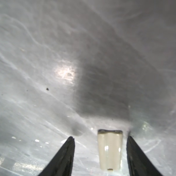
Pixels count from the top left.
Q1. Are my fingertips within 3 centimeters of the cover plate @ <110, 149>?
A1. Yes

